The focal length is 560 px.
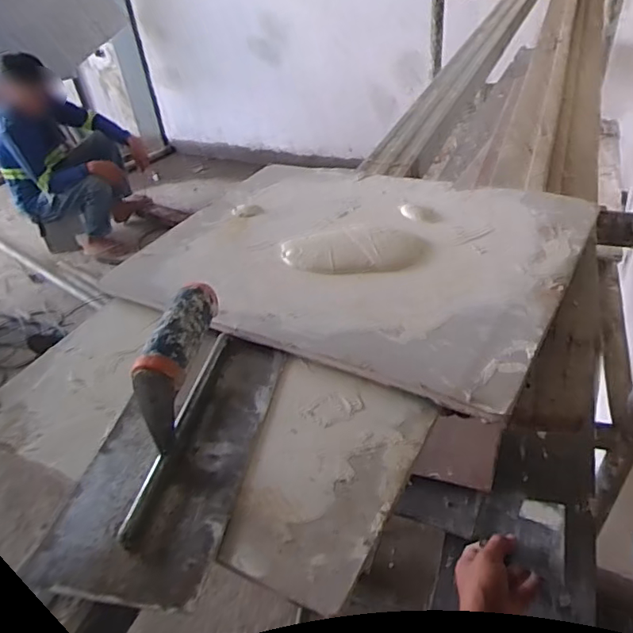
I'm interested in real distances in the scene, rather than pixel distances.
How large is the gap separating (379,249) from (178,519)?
1.102 feet

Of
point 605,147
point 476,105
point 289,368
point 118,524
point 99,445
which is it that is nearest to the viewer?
point 118,524

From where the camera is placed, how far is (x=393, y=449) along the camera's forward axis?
1.341 ft

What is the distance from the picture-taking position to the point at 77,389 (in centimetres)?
50.9

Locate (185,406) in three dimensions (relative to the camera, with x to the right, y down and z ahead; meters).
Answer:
(-0.107, 0.073, 0.453)

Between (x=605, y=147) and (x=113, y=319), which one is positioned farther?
(x=605, y=147)

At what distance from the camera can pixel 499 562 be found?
0.649 m

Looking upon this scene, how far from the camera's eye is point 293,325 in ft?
1.666

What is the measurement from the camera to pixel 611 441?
101.8 centimetres

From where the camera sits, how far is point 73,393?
501 mm

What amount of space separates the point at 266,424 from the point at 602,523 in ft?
3.412

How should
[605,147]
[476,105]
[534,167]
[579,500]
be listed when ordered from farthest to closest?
[476,105] → [605,147] → [579,500] → [534,167]

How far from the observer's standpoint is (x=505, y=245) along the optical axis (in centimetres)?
58.3

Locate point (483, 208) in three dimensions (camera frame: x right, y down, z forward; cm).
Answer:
(19.6, -12.7, 65.7)

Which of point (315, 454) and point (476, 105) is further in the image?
point (476, 105)

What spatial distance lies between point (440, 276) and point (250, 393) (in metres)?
0.220

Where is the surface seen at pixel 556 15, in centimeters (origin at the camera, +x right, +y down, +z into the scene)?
(58.8, -73.8, 137.0)

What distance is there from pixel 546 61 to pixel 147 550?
3.817 ft

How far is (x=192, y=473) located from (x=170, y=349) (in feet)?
0.304

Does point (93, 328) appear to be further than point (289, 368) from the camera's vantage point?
Yes

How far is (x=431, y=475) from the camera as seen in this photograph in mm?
825

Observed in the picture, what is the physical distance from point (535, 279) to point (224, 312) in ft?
0.980

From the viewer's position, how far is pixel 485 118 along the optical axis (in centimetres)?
192.4
